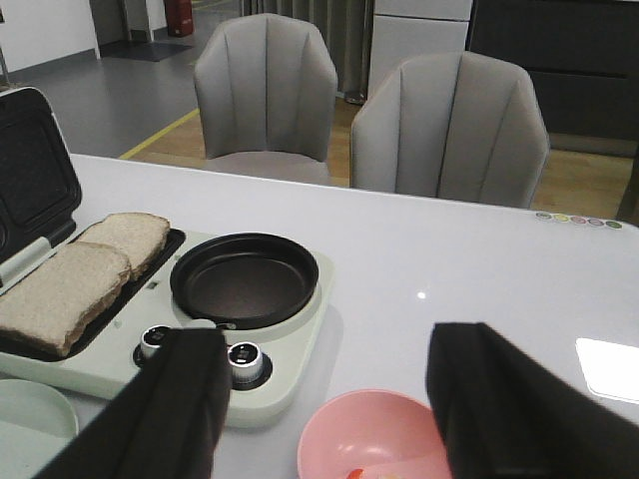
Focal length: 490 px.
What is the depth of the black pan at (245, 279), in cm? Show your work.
True size ≈ 15.9 cm
Edge pixels: (171, 280), (317, 280)
Apparent size = 317 − 171 = 146 px
Depth = focal length × true size ÷ apparent size = 490 × 15.9 ÷ 146 = 53.4 cm
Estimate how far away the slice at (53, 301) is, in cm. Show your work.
True size ≈ 13.1 cm
Edge pixels: (20, 340), (104, 245)
Apparent size = √((104 − 20)² + (340 − 245)²) = 127 px
Depth = focal length × true size ÷ apparent size = 490 × 13.1 ÷ 127 = 50.5 cm
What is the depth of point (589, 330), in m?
0.609
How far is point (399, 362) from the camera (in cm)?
55.0
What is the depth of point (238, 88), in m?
1.737
